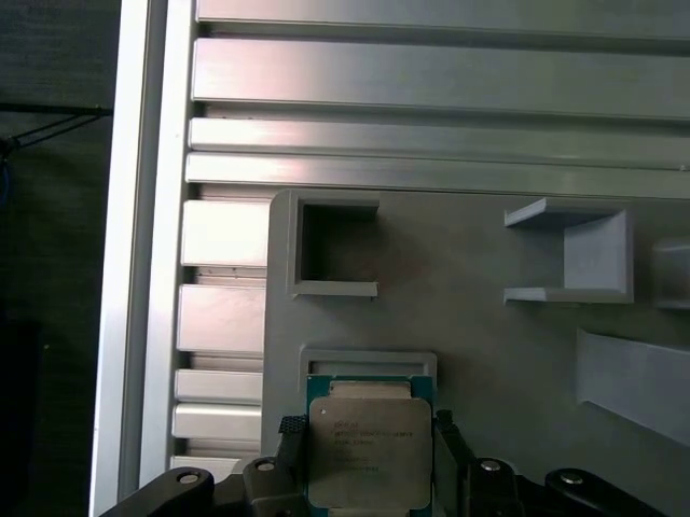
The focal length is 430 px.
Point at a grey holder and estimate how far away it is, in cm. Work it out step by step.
Location: (597, 232)
Endpoints: (569, 199), (569, 302)
Span in the image = 302 − 199 = 103 px
Actual span ≈ 3.8 cm
Distance = focal length × actual span / span in the image = 430 × 3.8 / 103 = 15.9 cm
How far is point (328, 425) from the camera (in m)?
0.146
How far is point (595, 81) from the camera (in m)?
0.205
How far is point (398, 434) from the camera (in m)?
0.146
